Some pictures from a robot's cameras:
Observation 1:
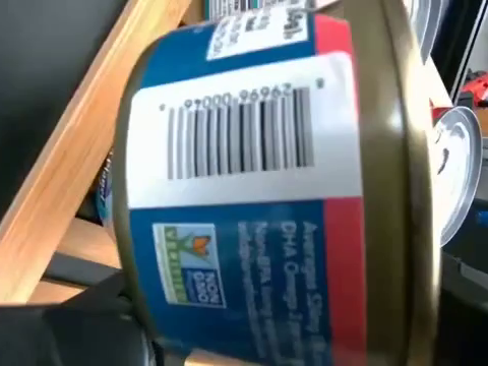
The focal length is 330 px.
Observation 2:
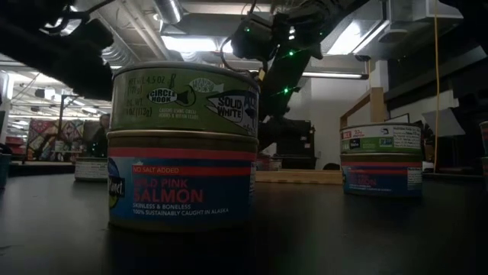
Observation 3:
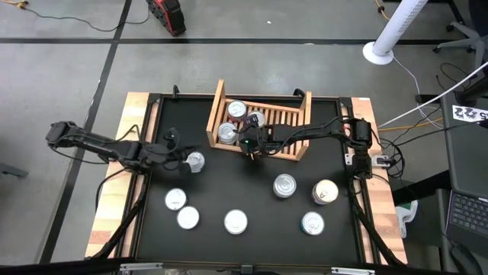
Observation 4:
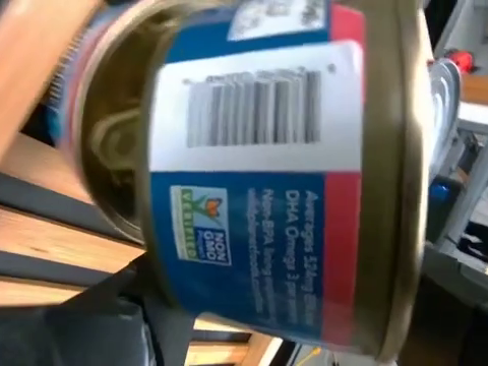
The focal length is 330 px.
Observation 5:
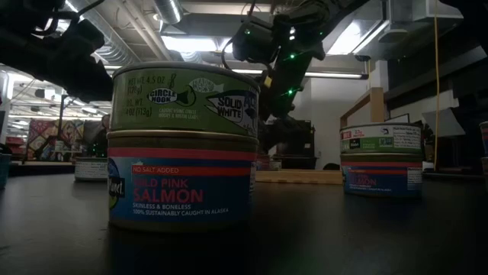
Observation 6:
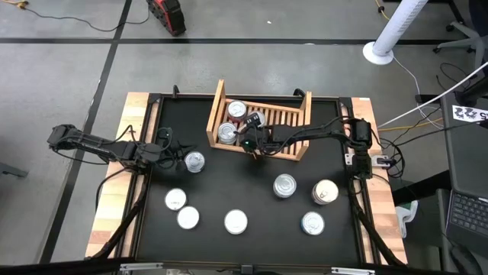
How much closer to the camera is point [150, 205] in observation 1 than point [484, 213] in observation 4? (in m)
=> 2.494 metres
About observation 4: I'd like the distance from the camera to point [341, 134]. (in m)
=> Approx. 0.049 metres
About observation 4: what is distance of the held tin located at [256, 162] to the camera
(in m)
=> Approx. 0.054 metres
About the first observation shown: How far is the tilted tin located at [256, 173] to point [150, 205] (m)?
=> Approx. 0.021 metres
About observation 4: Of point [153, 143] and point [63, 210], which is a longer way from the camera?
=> Point [63, 210]
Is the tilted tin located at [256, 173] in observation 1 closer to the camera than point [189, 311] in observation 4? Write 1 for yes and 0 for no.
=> 1
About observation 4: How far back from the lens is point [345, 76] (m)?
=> Approx. 0.050 metres
